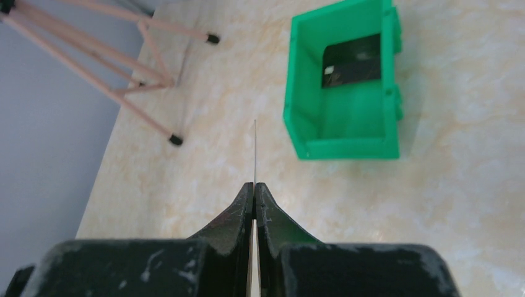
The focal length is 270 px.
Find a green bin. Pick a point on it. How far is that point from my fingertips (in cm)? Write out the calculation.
Where the fingertips would meet: at (255, 187), depth ≈ 14.9 cm
Green bin: at (343, 111), depth ≈ 35.8 cm
Ahead = object depth - fingertip depth = 35.8 - 14.9 = 20.9 cm
Right of the fingertips ≈ 11.3 cm
Down from the fingertips ≈ -7.2 cm
Straight-line distance = sqrt(ahead^2 + right^2 + down^2) = sqrt(20.9^2 + 11.3^2 + (-7.2)^2) = 24.8 cm
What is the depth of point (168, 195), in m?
0.525
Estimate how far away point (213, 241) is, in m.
0.069
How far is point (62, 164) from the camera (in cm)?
68.9
